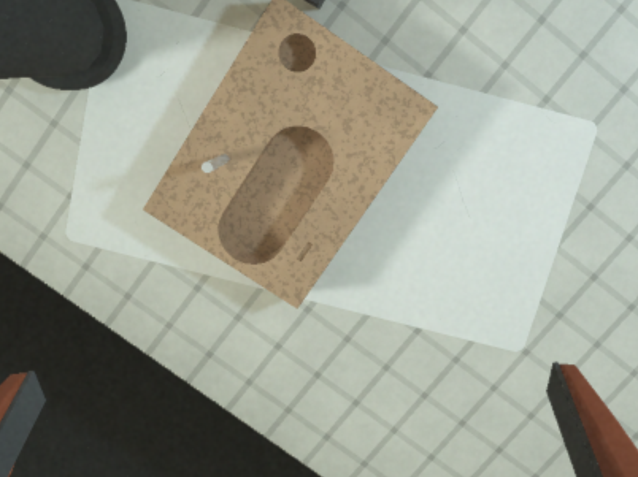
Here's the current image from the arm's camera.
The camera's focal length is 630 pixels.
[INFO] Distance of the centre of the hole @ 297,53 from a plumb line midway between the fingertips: 3.6 in
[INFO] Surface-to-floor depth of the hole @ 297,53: 0.8 in
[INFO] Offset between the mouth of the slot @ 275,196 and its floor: 1.1 in
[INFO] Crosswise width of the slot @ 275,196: 2.1 in
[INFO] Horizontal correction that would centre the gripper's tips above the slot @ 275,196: 2.3 in
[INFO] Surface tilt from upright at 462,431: 90°
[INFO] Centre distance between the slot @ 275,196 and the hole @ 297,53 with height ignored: 4.2 in
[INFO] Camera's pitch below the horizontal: 76°
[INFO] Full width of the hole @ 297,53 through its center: 1.1 in
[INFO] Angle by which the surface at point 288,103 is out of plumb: 90°
